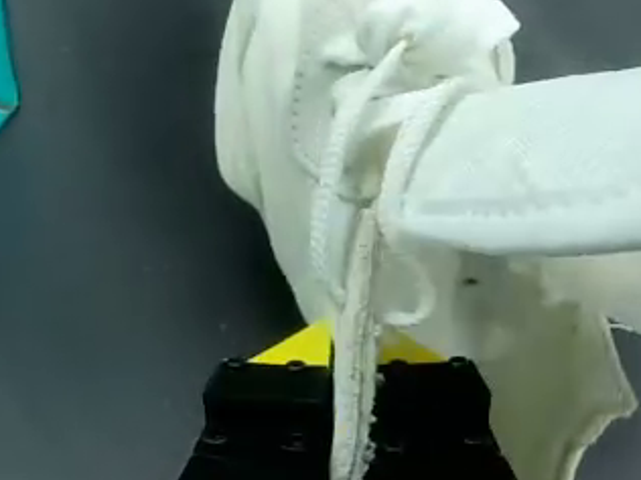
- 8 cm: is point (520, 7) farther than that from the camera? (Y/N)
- Y.
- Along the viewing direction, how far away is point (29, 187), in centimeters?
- About 20.3 cm.
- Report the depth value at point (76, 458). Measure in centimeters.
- About 21.4 cm.
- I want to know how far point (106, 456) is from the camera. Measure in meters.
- About 0.212 m.
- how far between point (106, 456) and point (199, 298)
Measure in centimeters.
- About 12.9 cm.
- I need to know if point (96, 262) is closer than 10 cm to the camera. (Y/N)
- N.
